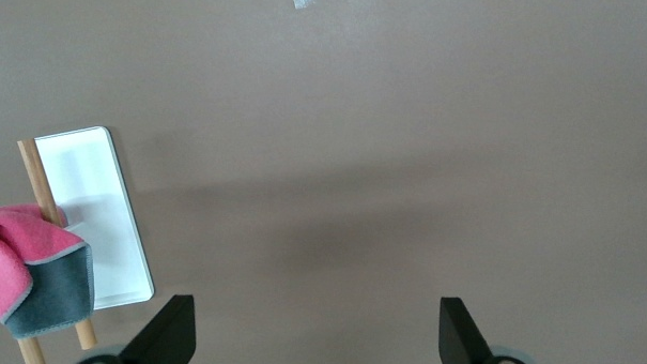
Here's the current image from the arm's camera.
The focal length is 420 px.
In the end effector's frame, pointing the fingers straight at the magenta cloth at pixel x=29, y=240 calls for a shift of 0.307 m left and 0.052 m down.
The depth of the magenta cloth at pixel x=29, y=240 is 0.411 m.
